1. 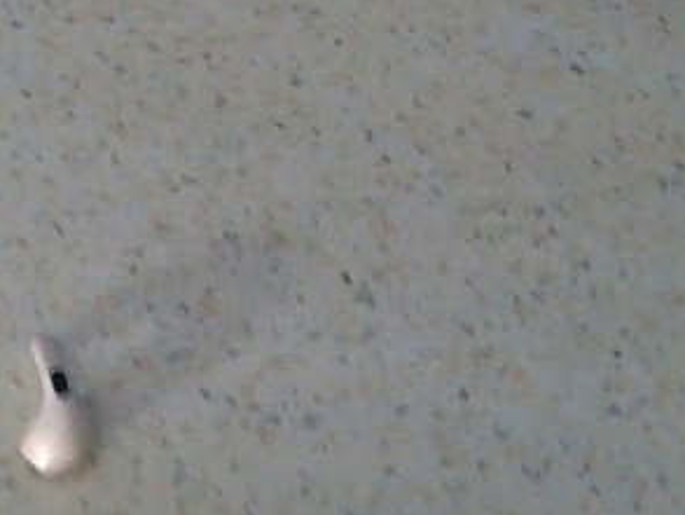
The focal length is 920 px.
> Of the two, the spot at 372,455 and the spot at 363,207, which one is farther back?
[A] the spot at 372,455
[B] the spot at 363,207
[B] the spot at 363,207
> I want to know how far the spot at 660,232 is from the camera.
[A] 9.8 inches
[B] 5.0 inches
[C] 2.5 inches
[A] 9.8 inches
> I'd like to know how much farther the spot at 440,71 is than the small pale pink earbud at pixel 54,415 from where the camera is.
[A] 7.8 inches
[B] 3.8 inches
[B] 3.8 inches
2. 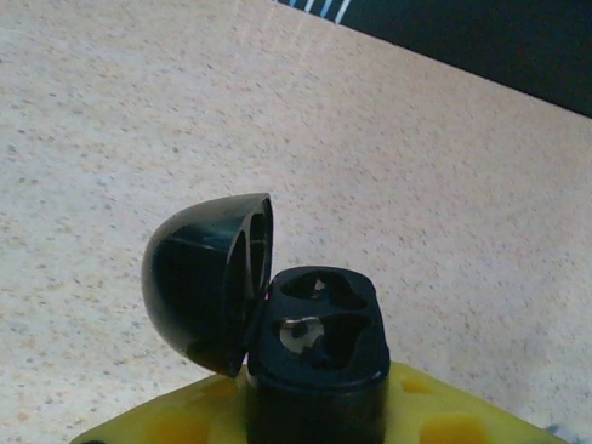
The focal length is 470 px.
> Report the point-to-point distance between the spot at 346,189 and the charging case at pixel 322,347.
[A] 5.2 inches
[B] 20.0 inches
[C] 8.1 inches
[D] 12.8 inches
[D] 12.8 inches
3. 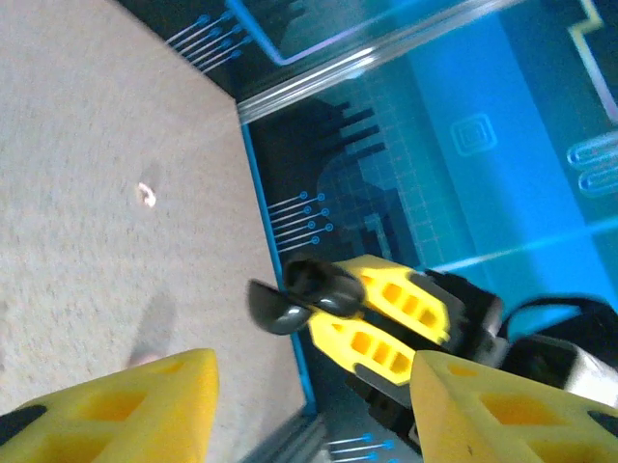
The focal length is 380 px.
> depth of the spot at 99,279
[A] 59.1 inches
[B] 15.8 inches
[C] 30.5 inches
[B] 15.8 inches
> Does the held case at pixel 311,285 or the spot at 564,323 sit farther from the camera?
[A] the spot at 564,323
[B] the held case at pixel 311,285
[A] the spot at 564,323
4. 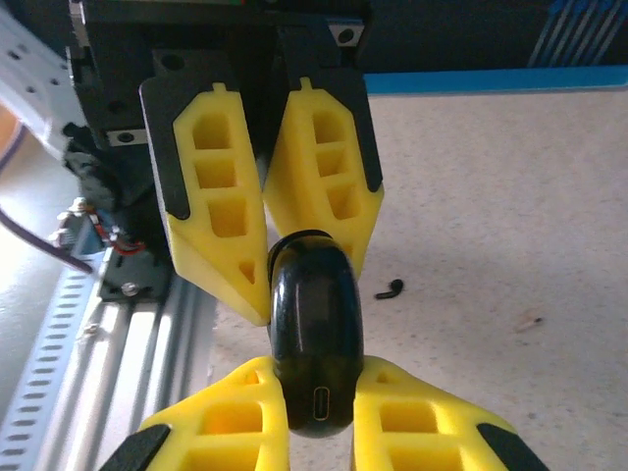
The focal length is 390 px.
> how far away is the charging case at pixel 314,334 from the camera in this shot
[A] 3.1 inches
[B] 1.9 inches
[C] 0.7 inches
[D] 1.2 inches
[A] 3.1 inches
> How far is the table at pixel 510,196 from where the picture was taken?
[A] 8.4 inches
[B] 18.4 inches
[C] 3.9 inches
[B] 18.4 inches
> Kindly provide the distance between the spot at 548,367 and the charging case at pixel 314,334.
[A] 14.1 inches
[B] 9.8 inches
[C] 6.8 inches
[A] 14.1 inches
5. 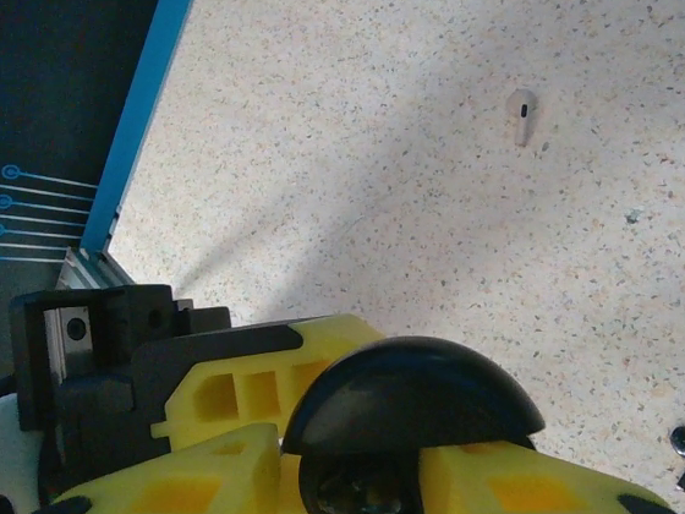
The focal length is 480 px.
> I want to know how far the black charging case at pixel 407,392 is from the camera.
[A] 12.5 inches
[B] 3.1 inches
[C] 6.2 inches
[B] 3.1 inches
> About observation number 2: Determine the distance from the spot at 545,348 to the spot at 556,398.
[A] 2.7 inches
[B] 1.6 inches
[B] 1.6 inches
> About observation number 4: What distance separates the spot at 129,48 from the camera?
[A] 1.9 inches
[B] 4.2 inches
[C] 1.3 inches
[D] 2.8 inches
[B] 4.2 inches
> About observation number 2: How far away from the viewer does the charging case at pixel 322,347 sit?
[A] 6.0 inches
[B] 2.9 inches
[B] 2.9 inches
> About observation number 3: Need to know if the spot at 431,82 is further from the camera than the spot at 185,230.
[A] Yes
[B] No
[A] Yes
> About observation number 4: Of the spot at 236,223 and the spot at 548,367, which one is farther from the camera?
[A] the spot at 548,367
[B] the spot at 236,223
[A] the spot at 548,367
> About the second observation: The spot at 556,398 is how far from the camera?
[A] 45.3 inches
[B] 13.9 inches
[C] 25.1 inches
[B] 13.9 inches
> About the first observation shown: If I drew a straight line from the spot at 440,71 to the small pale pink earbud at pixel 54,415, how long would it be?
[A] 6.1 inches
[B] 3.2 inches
[A] 6.1 inches
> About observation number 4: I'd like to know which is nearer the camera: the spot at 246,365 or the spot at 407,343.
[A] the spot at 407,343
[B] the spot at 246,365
[B] the spot at 246,365
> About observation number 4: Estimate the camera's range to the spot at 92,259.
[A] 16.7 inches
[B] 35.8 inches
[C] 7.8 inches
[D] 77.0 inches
[A] 16.7 inches
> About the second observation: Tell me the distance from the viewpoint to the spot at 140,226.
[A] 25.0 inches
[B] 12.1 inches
[B] 12.1 inches
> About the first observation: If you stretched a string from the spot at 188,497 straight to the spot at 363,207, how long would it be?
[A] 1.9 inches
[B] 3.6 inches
[B] 3.6 inches
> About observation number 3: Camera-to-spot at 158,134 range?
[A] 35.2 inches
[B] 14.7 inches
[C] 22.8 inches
[C] 22.8 inches
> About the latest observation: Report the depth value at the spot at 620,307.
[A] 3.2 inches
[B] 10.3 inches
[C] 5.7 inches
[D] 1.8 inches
[B] 10.3 inches
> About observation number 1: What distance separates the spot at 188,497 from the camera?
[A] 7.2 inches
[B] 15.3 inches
[A] 7.2 inches
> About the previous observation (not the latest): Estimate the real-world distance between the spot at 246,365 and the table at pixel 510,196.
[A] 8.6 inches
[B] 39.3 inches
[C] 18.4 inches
[C] 18.4 inches
